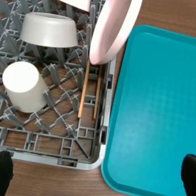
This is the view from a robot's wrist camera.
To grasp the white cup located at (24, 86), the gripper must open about 6 cm.
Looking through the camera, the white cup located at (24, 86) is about 28 cm away.
